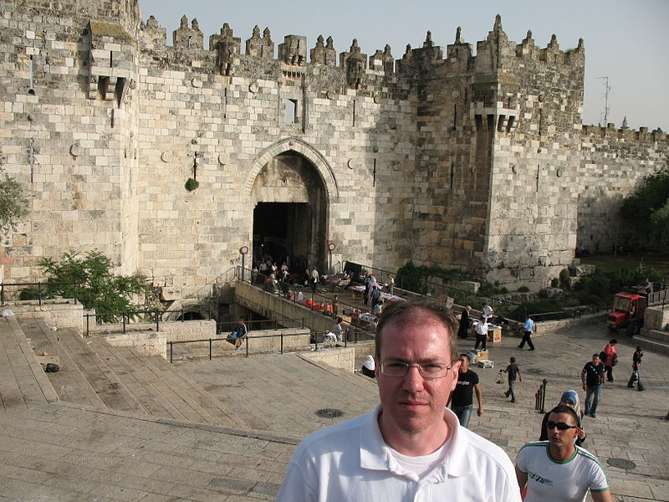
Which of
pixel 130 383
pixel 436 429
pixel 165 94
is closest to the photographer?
pixel 436 429

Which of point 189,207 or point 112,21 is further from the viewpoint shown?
point 189,207

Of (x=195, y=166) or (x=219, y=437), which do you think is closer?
(x=219, y=437)

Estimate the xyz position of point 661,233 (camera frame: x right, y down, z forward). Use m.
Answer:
(14.04, -0.74, 31.59)

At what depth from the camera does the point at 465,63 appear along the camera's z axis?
77.5 feet

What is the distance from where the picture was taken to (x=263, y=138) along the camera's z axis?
22.5m

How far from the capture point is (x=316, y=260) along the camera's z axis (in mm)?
24672

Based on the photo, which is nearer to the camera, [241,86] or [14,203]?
[14,203]

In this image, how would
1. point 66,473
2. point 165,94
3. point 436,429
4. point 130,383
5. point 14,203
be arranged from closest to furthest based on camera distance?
point 436,429 < point 66,473 < point 130,383 < point 14,203 < point 165,94

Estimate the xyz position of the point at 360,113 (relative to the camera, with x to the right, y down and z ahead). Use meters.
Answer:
(0.84, -4.52, 24.12)

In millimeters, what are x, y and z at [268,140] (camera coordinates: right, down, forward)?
(-2047, -3411, 22625)

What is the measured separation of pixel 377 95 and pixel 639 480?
17.8m

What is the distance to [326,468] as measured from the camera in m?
2.44

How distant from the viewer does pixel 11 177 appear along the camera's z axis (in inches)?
642

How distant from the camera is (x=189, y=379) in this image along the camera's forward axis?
11500 millimetres

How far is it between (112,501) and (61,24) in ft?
44.4

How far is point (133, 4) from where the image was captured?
62.1 ft

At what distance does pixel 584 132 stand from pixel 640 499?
2853 cm

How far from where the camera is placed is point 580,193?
33.8m

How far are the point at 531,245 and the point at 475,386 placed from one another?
15.6 meters

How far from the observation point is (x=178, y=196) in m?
21.4

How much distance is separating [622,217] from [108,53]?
26652mm

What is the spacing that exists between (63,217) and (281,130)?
8054 mm
